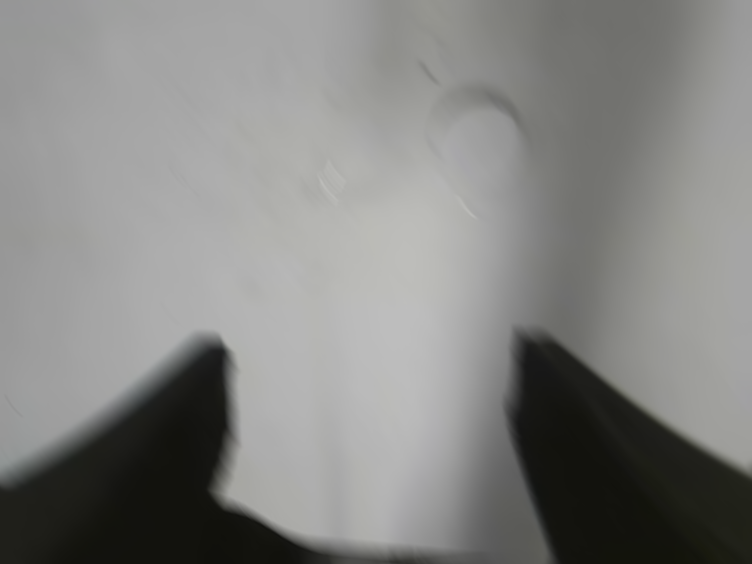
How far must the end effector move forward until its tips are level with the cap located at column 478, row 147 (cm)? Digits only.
14.8

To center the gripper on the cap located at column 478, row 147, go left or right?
right

